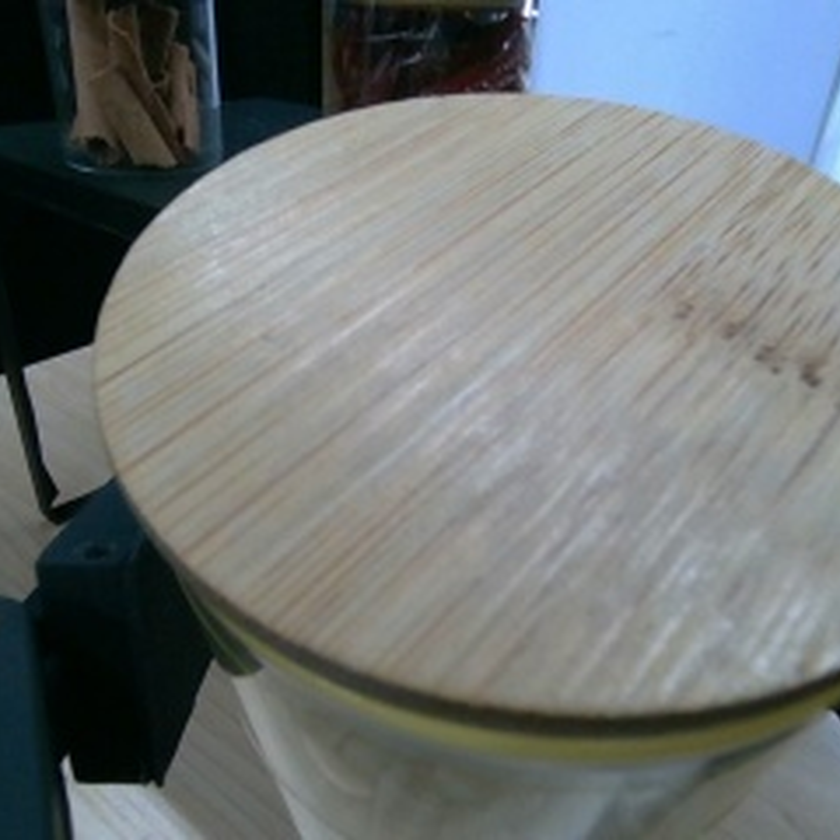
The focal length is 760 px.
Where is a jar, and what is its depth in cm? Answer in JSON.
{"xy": [131, 50], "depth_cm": 28.0}
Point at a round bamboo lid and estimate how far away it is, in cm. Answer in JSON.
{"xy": [558, 414], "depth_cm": 4.5}
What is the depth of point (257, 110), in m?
0.429
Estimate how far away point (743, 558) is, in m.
0.038
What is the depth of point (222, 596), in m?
0.037
